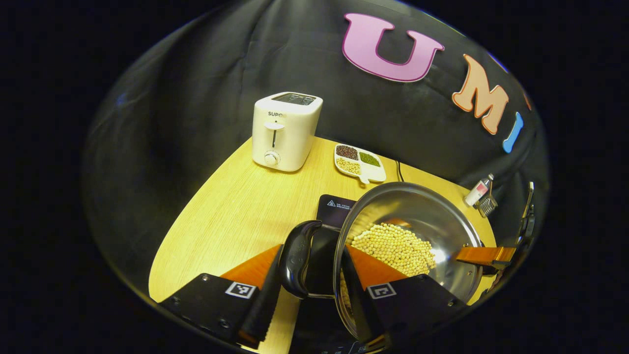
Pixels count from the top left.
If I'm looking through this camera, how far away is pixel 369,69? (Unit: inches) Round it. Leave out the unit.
13
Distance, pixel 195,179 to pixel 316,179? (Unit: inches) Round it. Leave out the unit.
18
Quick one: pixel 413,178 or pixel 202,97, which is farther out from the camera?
pixel 413,178
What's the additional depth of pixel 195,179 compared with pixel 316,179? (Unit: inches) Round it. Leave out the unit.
4
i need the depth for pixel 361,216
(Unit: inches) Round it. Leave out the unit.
7
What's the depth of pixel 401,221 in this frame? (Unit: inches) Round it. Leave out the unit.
8
